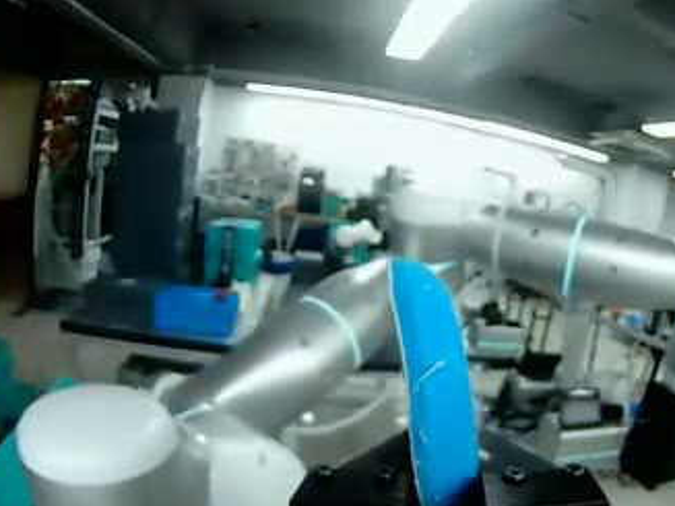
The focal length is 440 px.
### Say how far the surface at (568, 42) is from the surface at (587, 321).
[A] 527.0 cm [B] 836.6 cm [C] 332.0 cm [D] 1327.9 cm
C

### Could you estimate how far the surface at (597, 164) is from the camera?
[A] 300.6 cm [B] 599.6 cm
B

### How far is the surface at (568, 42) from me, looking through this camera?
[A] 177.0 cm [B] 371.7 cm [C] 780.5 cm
B

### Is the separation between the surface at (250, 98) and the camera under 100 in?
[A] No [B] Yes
A

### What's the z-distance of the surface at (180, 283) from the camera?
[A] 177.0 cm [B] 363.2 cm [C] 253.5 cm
A

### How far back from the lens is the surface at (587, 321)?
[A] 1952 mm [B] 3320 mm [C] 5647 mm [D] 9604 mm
A

